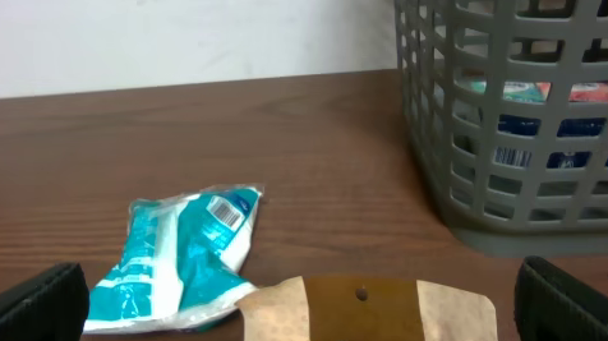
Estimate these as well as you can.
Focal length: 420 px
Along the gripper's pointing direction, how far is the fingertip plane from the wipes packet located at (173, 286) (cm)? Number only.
12.2
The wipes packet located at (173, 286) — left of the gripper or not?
Yes.
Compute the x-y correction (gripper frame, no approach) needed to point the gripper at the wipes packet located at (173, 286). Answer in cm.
left 6.8 and down 12.4
